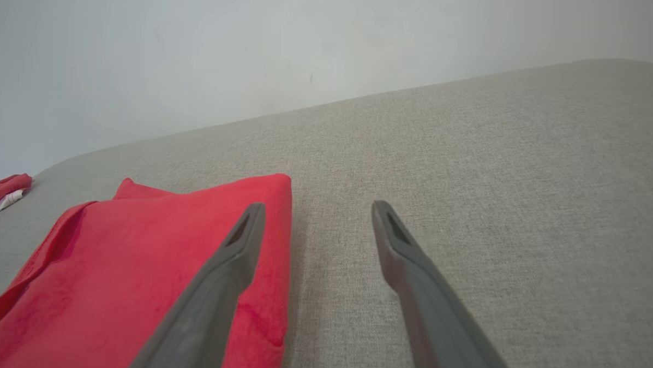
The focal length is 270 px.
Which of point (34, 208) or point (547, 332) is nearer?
point (547, 332)

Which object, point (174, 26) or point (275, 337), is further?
point (174, 26)

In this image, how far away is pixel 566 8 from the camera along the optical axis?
0.421 meters

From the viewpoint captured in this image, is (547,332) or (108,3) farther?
(108,3)

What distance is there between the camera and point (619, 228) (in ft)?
0.460

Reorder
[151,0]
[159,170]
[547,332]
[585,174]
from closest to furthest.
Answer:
[547,332]
[585,174]
[159,170]
[151,0]

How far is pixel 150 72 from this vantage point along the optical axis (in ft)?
1.841

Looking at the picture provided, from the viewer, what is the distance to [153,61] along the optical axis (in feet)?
1.798

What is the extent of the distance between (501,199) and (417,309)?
0.144 metres

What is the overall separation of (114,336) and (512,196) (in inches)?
9.66

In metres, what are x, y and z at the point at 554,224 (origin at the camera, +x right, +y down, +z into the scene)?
(0.135, 0.024, 0.151)

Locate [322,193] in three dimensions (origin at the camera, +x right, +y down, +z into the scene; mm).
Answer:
(-4, 7, 220)

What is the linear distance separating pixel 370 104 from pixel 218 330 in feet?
1.088

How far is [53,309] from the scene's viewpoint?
14.8 centimetres

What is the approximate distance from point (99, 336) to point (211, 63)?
531 millimetres

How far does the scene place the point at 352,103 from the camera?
372mm

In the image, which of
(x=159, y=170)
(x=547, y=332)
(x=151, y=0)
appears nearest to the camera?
(x=547, y=332)

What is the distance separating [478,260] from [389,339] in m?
0.068

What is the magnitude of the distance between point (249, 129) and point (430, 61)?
34.8cm

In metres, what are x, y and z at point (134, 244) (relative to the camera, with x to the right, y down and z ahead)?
(-0.124, 0.039, 0.168)

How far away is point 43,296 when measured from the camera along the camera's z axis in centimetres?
15.4

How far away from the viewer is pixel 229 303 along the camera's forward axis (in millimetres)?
73

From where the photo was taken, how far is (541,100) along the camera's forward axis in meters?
0.263
